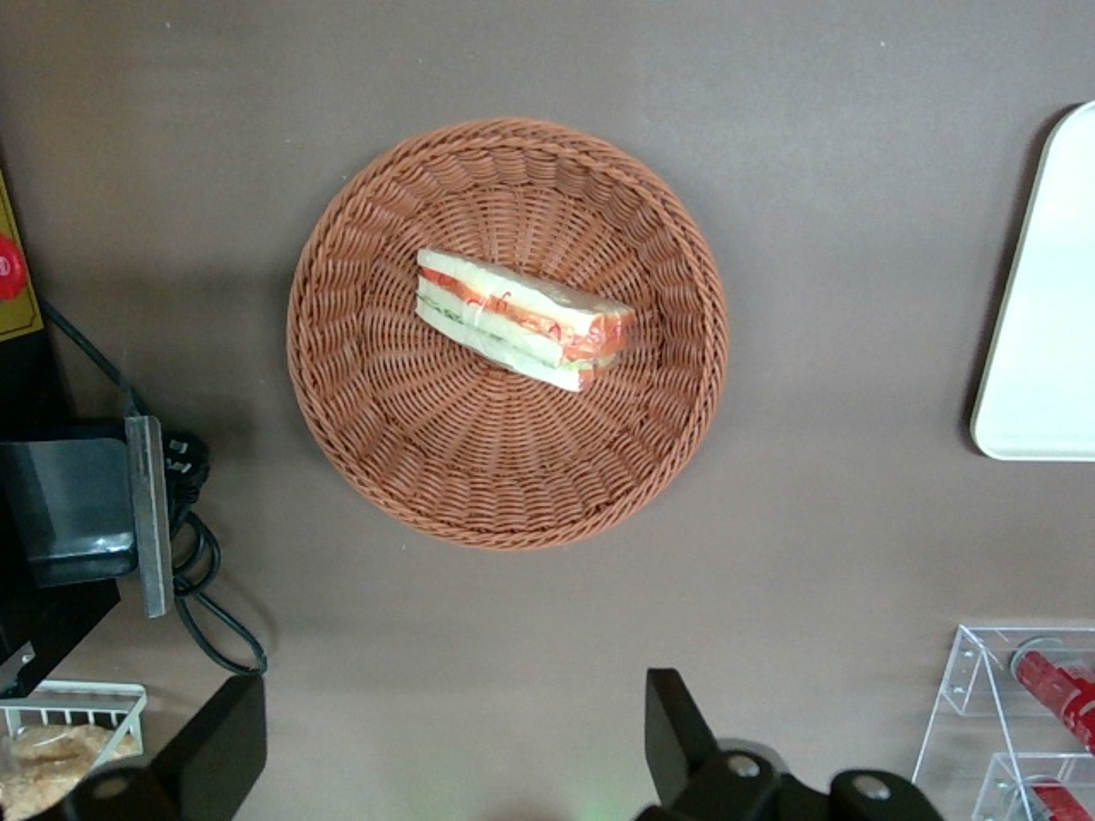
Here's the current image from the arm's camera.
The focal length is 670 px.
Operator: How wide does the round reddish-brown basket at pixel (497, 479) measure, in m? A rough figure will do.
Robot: About 0.29 m across.
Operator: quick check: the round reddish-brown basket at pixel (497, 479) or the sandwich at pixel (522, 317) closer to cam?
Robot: That's the sandwich.
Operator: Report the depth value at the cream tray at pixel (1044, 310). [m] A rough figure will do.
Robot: Somewhere near 0.50 m.
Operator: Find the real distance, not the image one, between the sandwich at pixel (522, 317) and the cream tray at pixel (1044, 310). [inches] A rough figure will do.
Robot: Roughly 16 in.
